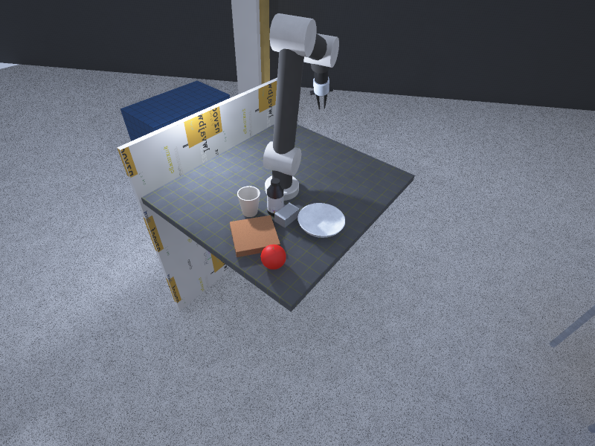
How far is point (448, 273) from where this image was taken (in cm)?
202.9

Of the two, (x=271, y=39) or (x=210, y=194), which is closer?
(x=271, y=39)

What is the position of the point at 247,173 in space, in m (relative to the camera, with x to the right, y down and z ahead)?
(-0.202, -0.199, 1.380)

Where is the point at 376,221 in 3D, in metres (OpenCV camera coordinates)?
(0.535, -0.008, 2.320)

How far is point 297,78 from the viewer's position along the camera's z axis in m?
1.028

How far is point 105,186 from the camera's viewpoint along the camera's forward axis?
2.455m

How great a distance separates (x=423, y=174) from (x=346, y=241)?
6.095ft

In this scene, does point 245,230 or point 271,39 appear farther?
point 245,230

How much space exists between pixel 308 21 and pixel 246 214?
2.012 ft

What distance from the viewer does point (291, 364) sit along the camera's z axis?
1.605 metres

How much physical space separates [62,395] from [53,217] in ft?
3.992

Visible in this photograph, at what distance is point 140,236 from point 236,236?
4.266 feet

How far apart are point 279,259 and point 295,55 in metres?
0.591

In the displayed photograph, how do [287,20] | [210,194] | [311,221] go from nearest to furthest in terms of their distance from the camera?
[287,20] → [311,221] → [210,194]

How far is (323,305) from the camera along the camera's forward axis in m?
1.841

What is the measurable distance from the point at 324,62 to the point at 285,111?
0.275 m

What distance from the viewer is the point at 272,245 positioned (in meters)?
1.021

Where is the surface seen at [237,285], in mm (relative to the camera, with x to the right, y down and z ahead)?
(-332, 348, 1905)

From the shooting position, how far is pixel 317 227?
3.856ft

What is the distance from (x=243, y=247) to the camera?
1065 millimetres

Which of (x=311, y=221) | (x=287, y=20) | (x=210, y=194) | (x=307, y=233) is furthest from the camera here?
(x=210, y=194)

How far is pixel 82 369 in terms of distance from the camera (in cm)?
154.7
